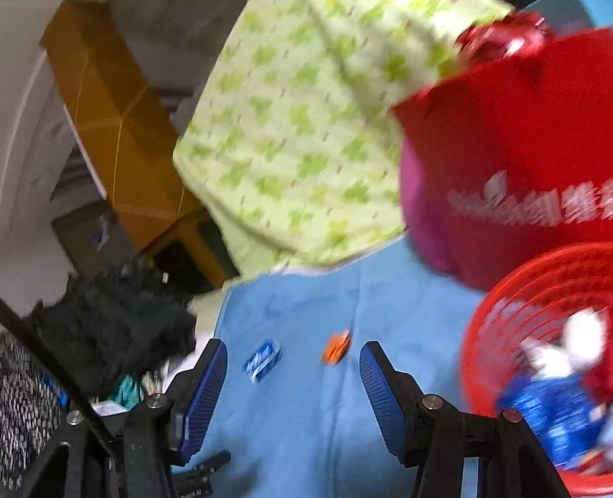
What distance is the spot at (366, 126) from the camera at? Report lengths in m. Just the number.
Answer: 0.995
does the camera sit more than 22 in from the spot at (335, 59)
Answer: yes
